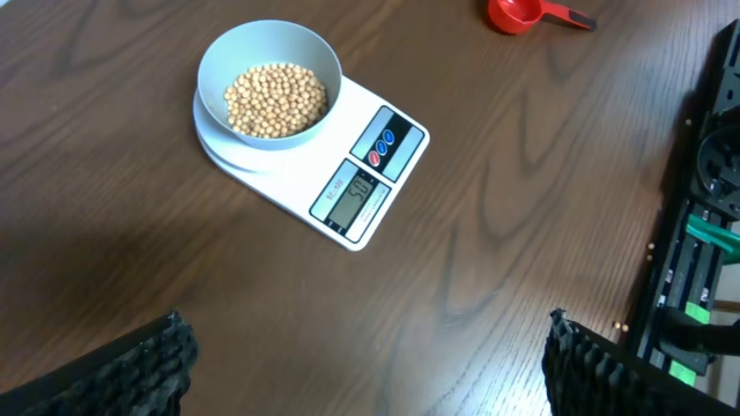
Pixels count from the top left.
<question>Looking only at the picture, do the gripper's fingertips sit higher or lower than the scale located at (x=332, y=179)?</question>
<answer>lower</answer>
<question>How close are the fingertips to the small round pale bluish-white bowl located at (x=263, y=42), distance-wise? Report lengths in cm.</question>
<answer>33.0 centimeters</answer>
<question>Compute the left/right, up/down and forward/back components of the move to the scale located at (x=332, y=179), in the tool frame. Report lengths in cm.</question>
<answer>left: 3.9 centimeters; down: 6.2 centimeters; forward: 26.7 centimeters</answer>
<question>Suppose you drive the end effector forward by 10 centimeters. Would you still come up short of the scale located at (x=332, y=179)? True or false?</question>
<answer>true</answer>
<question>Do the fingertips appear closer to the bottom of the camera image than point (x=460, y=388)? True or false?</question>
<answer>false</answer>
